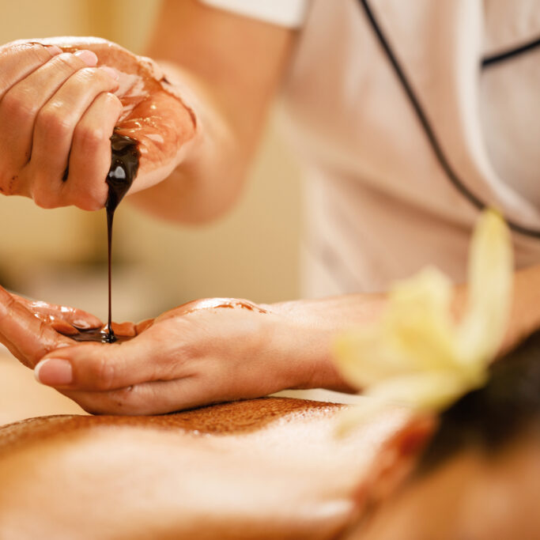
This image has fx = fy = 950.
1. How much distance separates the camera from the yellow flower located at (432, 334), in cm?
Approximately 35.7 cm.
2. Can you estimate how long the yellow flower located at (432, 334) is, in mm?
95 mm or so.
